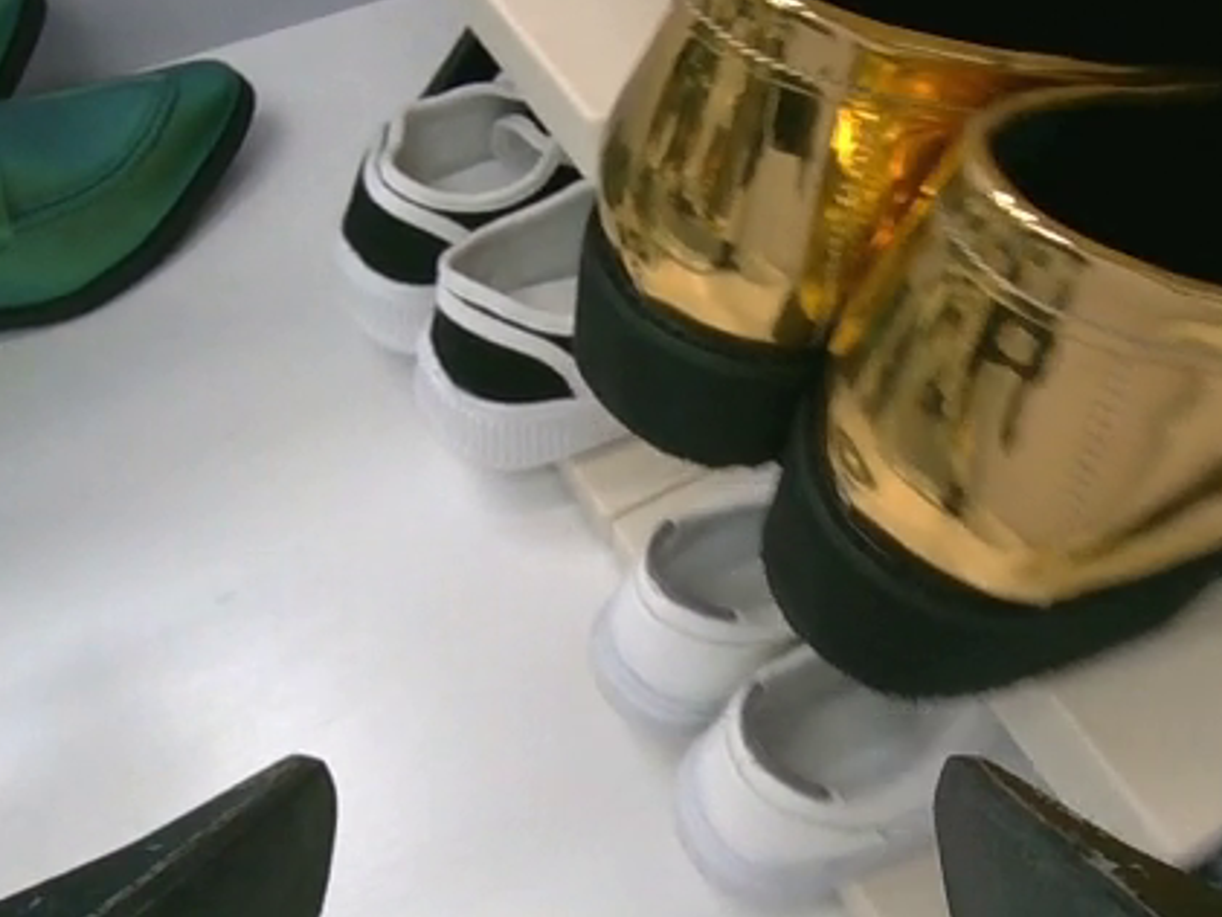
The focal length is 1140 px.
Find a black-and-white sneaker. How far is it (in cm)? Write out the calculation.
Location: (503, 396)
Endpoints: (496, 223), (526, 468)
Apparent size = √((526 - 496)² + (468 - 223)²) = 247 px
True size ≈ 9.9 cm
Distance = focal length · true size / apparent size = 1140 · 9.9 / 247 = 45.7 cm
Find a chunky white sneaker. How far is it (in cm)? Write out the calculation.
Location: (692, 622)
Endpoints: (648, 550), (758, 665)
Apparent size = √((758 - 648)² + (665 - 550)²) = 159 px
True size ≈ 5.5 cm
Distance = focal length · true size / apparent size = 1140 · 5.5 / 159 = 39.4 cm
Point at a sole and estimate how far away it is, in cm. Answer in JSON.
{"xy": [703, 396], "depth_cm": 23.5}
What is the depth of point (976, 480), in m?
0.185
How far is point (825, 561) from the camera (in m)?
0.218
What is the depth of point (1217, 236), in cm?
20.5
